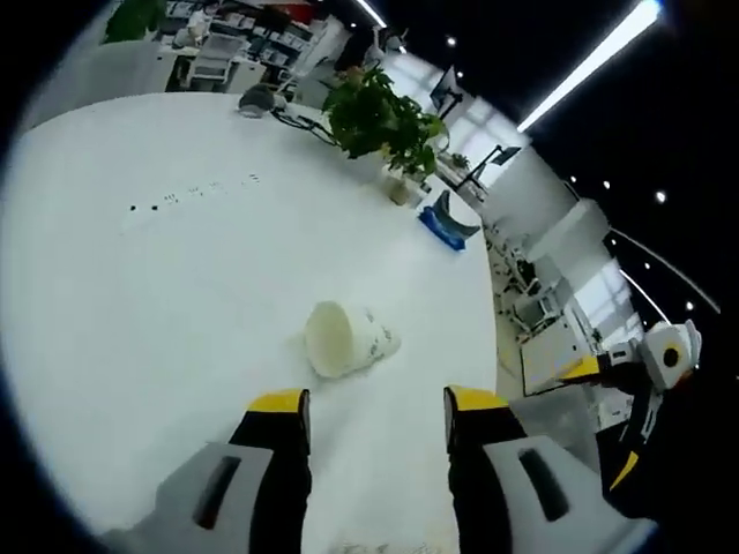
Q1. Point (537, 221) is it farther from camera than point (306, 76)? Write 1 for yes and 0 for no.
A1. 1

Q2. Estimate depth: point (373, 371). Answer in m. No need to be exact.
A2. About 0.28 m

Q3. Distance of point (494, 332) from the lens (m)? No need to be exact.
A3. About 0.55 m

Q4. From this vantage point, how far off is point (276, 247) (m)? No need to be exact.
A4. About 0.31 m

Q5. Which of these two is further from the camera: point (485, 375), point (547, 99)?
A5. Point (547, 99)

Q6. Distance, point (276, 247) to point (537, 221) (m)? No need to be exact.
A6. About 5.32 m

